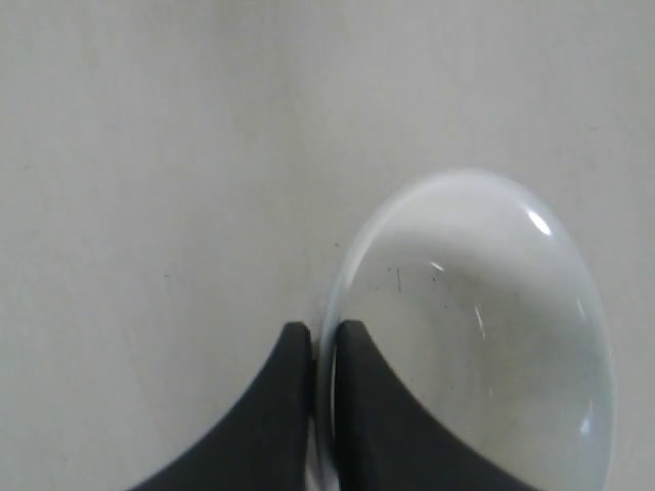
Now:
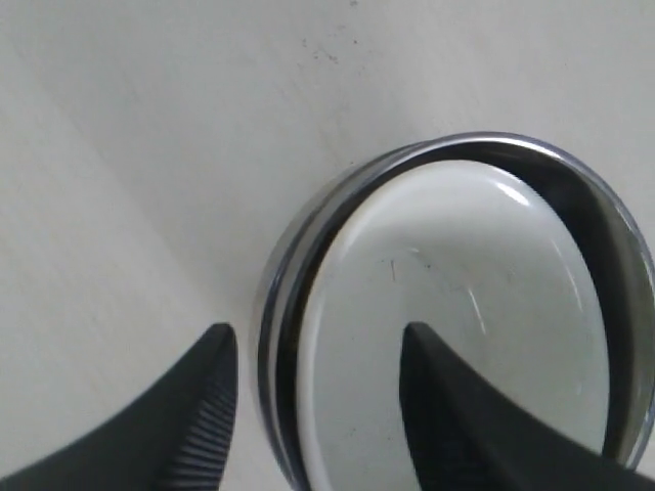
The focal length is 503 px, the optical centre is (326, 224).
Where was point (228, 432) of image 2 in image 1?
on the gripper
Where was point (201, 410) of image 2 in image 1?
on the gripper
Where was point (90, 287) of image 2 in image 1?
out of view
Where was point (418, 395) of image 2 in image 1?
on the gripper
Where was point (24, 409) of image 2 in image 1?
out of view
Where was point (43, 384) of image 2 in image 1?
out of view
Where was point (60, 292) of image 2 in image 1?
out of view
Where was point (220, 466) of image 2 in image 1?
on the gripper
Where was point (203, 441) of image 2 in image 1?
on the gripper
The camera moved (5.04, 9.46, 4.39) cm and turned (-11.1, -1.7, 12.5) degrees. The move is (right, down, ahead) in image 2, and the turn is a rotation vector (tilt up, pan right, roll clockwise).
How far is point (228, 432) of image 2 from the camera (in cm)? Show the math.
Same point in image 1: it moves with the camera, so can't triangulate
Depth by eye ≈ 10.2 cm
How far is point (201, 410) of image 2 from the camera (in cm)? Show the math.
Same point in image 1: it moves with the camera, so can't triangulate
Depth by eye ≈ 8.0 cm
